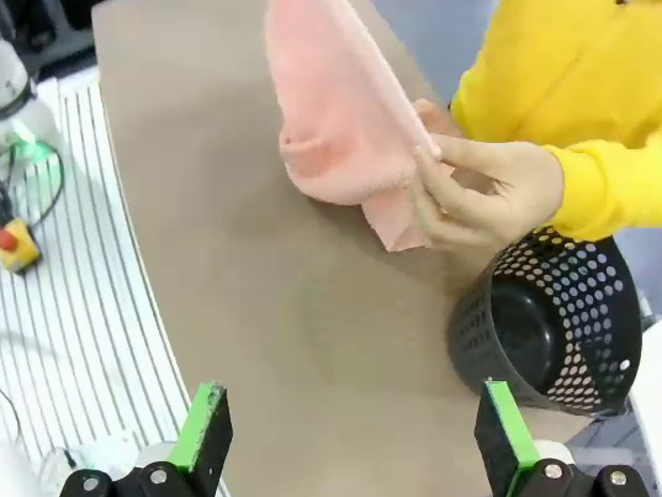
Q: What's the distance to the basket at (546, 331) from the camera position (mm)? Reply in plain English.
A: Roughly 666 millimeters from the viewpoint.
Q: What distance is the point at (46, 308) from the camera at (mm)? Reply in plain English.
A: Estimated at 710 millimeters.
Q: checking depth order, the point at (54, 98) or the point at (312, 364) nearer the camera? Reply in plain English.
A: That would be the point at (312, 364).
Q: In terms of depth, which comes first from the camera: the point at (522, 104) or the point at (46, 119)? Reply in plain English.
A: The point at (522, 104), I think.
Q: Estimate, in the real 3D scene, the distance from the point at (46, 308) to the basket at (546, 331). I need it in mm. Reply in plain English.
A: Roughly 886 millimeters in a straight line.
